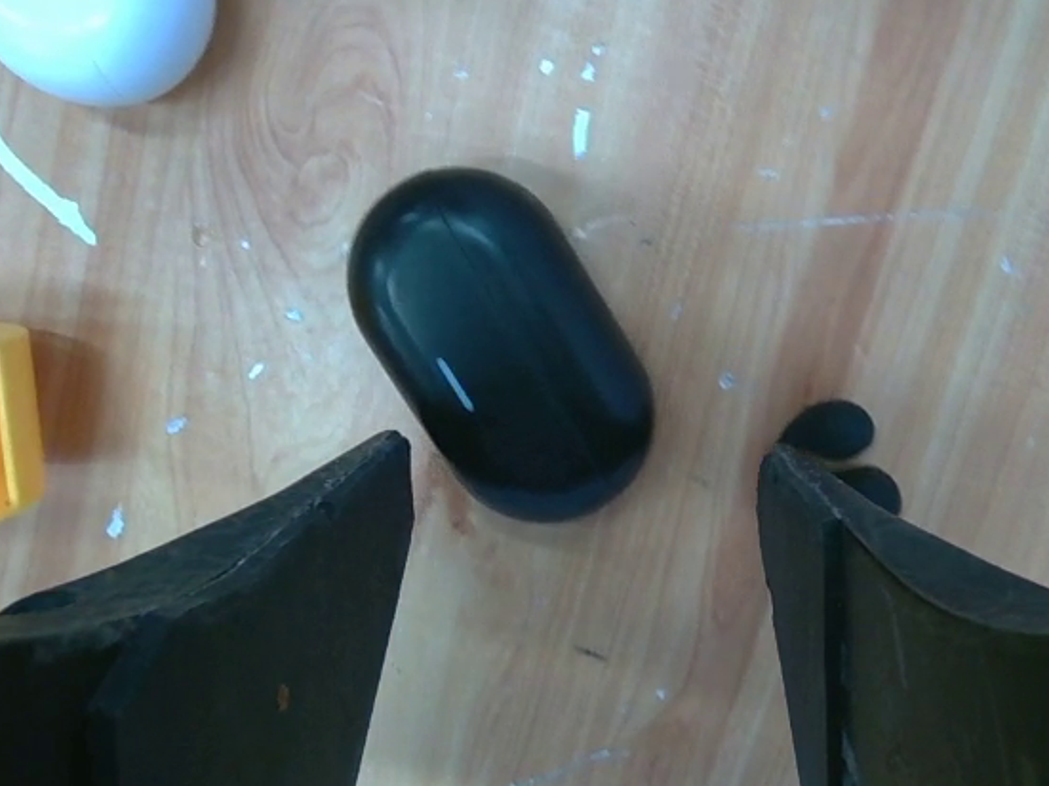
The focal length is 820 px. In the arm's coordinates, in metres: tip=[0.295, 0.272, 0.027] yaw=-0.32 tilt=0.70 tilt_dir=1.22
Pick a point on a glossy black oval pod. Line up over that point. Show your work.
Glossy black oval pod: pixel (490, 332)
Going straight down, the gripper lands at: (581, 459)
Gap right in the picture ≈ -0.014 m
Gap up in the picture ≈ 0.025 m
Picture right, in the arm's axes = (cos(yaw), sin(yaw)) = (cos(-0.32), sin(-0.32)) = (0.949, -0.315)
Picture up, in the arm's axes = (-sin(yaw), cos(yaw)) = (0.315, 0.949)
Move = gap right * picture right + gap up * picture up = -0.014 * (0.949, -0.315) + 0.025 * (0.315, 0.949) = (-0.005, 0.028) m
New position = tip + move = (0.295, 0.272) + (-0.005, 0.028) = (0.290, 0.300) m
Distance to move = sqrt((-0.005)^2 + 0.028^2) = 0.028 m
Lined up already (within 0.02 m)? 0.028 >= 0.02, so no
